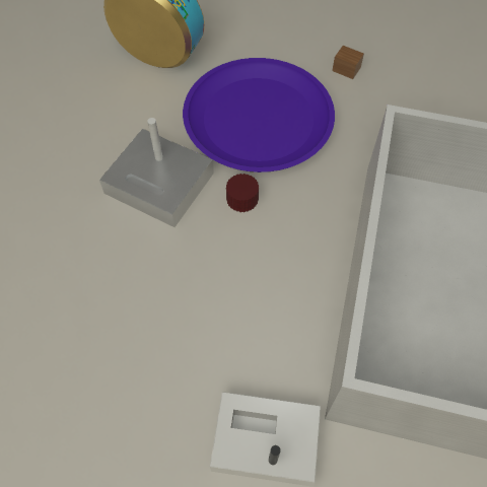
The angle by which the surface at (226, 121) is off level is 0°.
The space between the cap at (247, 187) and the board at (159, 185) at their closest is 0.02 meters.
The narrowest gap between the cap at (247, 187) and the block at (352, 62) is 0.16 meters.
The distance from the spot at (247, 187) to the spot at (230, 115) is 0.09 meters.
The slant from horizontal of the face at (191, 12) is 64°.
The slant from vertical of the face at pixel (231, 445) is 90°.
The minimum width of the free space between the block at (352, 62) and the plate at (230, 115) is 0.03 meters.
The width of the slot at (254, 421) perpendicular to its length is 0.01 meters.
